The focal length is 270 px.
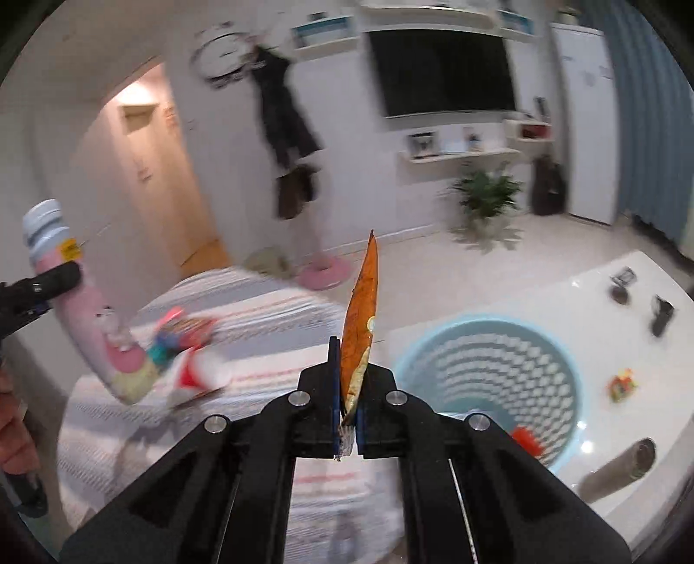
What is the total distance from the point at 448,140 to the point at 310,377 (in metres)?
1.932

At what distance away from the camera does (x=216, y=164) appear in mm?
1529

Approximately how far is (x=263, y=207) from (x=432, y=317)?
129.9 cm

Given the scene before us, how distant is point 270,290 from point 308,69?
5.195ft

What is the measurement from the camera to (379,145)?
157.8 centimetres

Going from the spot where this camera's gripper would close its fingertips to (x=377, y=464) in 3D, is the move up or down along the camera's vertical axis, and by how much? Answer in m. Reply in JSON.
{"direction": "down", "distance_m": 0.121}

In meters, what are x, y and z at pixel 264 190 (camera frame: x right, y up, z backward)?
(-0.556, 0.617, -1.673)

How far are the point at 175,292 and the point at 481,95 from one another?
202.9 centimetres

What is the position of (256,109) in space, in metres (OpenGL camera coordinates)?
(-0.574, 1.090, -1.367)

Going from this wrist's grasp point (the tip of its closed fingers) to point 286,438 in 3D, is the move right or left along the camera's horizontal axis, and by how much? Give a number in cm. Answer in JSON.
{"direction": "left", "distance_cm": 1.8}

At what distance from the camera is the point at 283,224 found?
1818mm

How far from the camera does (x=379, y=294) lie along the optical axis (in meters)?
1.513

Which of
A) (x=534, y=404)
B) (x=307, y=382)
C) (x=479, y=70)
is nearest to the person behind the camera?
(x=307, y=382)

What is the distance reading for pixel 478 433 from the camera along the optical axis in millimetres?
63

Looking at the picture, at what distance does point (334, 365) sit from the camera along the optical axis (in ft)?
0.337

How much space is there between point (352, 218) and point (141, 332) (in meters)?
1.607

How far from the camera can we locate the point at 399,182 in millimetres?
1726

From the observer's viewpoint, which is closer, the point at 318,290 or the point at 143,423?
the point at 143,423

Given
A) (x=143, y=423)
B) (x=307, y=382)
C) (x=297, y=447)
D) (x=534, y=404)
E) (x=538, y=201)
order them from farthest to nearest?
(x=538, y=201)
(x=534, y=404)
(x=143, y=423)
(x=307, y=382)
(x=297, y=447)

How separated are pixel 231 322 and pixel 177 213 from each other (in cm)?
324.6

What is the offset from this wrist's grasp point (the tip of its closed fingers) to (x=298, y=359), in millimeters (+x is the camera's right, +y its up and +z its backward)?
(-56, -51, -159)

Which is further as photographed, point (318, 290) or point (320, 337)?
point (318, 290)

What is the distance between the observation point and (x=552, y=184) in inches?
65.05

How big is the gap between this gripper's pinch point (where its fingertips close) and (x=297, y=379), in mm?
161

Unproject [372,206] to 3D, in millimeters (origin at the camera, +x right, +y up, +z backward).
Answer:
(181, 525, -1807)

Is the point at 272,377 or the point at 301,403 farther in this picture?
the point at 272,377

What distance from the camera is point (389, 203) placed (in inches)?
71.04
